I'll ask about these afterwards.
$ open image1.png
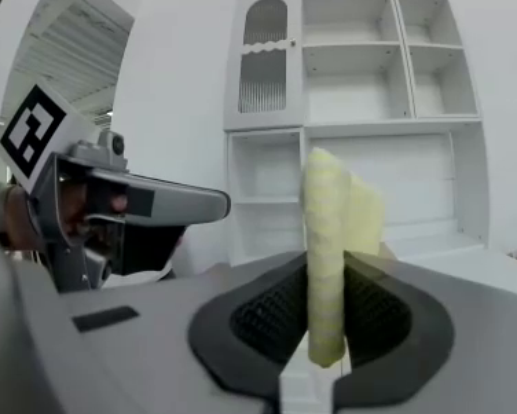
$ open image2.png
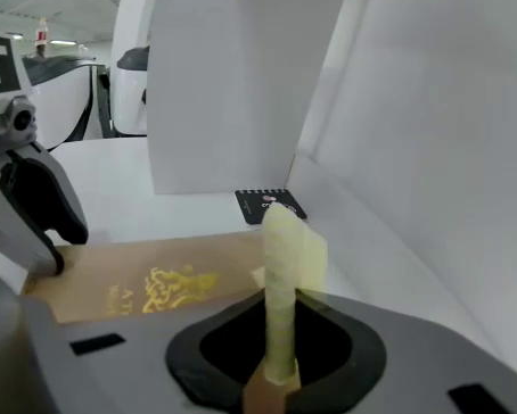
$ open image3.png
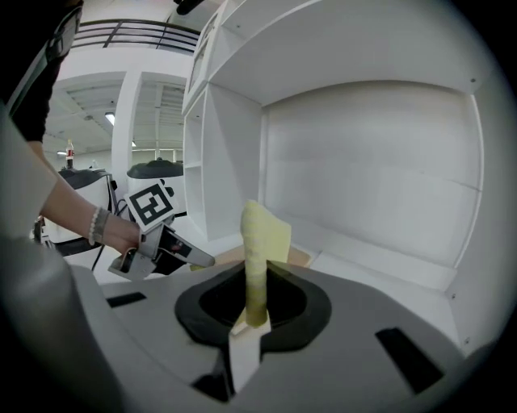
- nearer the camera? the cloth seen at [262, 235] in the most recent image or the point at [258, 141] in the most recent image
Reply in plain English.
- Closer: the cloth seen at [262, 235] in the most recent image
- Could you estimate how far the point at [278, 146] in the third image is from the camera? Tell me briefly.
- Estimated at 0.443 m.
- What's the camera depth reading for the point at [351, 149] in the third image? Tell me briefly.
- About 0.271 m from the camera.
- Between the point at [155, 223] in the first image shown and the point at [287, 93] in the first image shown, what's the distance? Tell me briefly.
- Around 0.670 m.
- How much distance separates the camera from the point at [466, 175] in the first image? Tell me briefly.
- Close to 0.587 m.
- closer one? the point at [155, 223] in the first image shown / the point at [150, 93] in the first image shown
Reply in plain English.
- Looks like the point at [155, 223] in the first image shown.
